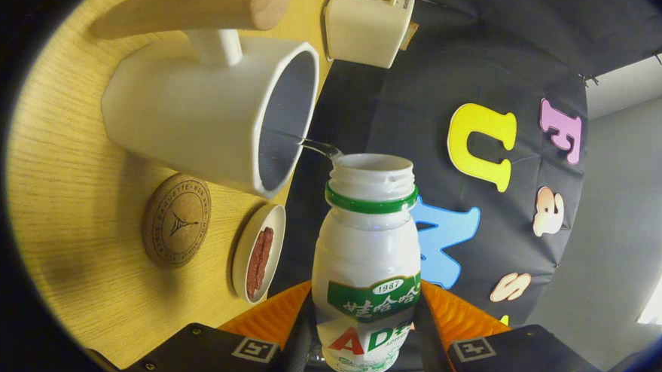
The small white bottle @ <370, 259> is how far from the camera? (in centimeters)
The distance from the camera to the small white bottle @ <370, 259> is 9.5 cm.
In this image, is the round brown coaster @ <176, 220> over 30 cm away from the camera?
no
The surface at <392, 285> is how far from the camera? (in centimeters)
The surface at <392, 285> is at a depth of 9.6 cm.
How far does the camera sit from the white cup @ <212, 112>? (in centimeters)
The camera is separated from the white cup @ <212, 112> by 7.1 cm.
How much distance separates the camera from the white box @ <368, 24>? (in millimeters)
The distance between the lens and the white box @ <368, 24> is 360 mm.
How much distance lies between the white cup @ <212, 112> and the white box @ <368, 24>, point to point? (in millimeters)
As the crow flies, the white cup @ <212, 112> to the white box @ <368, 24> is 439 mm.
